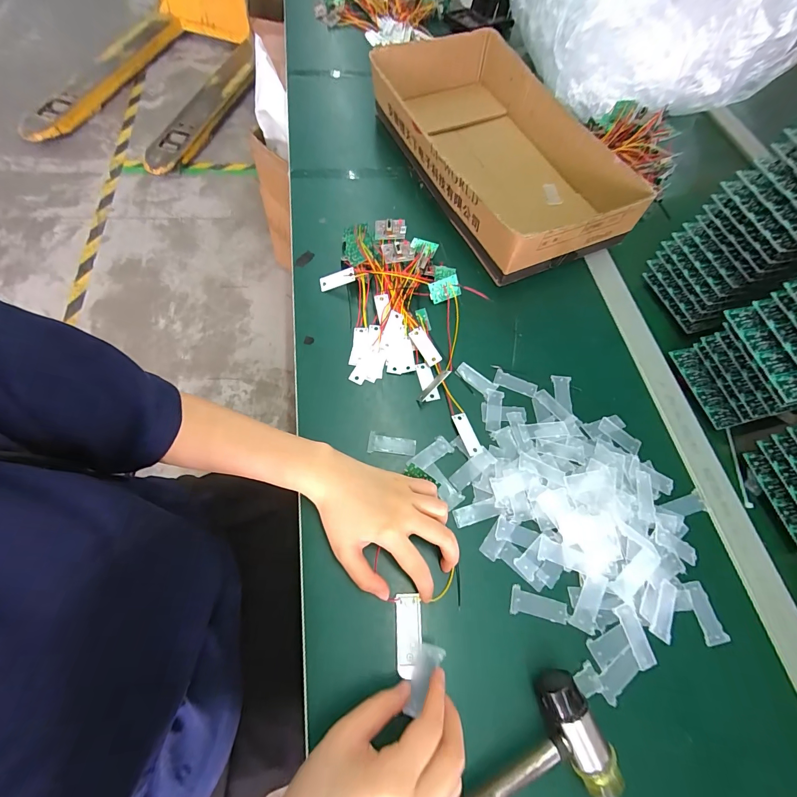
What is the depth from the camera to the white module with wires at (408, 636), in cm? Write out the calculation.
Edges: (408, 594), (408, 679)
Actual span across the line of sight ≈ 6.9 cm
Span in the image = 679 − 594 = 85 px
Focal length ≈ 370 px
Distance = focal length × actual span / span in the image = 370 × 6.9 / 85 = 30.0 cm
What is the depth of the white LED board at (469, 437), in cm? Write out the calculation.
Edges: (456, 413), (476, 454)
Actual span across the line of sight ≈ 4.7 cm
Span in the image = √((476 − 456)² + (454 − 413)²) = 46 px
Distance = focal length × actual span / span in the image = 370 × 4.7 / 46 = 37.8 cm
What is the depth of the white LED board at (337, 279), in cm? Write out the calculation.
Edges: (319, 286), (355, 273)
Actual span across the line of sight ≈ 4.5 cm
Span in the image = √((355 − 319)² + (286 − 273)²) = 38 px
Distance = focal length × actual span / span in the image = 370 × 4.5 / 38 = 43.8 cm
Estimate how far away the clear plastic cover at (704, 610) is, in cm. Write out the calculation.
Edges: (693, 581), (719, 645)
Actual span across the line of sight ≈ 6.1 cm
Span in the image = √((719 − 693)² + (645 − 581)²) = 69 px
Distance = focal length × actual span / span in the image = 370 × 6.1 / 69 = 32.7 cm
